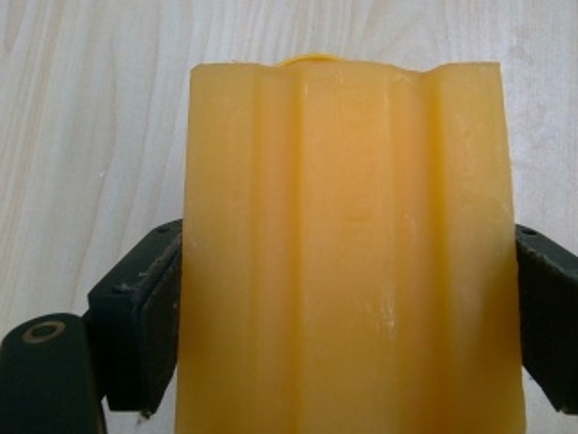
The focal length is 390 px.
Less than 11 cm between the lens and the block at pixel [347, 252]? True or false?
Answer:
true
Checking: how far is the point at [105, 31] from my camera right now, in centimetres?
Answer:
approximately 18.5 cm
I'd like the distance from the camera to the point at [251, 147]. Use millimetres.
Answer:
approximately 75 mm
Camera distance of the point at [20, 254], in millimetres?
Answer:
approximately 173 mm
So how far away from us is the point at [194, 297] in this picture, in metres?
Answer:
approximately 0.074 m
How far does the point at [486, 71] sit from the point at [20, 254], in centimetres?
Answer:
approximately 18.8 cm
